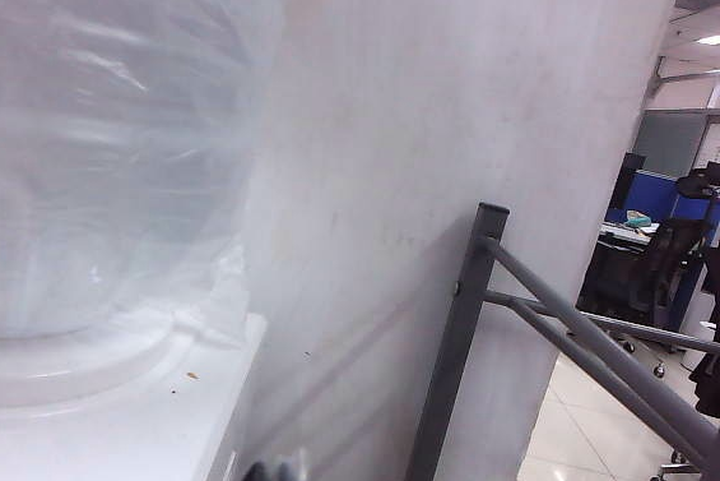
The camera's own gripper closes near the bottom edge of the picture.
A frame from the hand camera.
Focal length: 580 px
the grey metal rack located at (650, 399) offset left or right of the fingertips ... 12.2 centimetres to the right
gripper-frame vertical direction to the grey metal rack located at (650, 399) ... down
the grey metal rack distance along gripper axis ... 8.3 centimetres
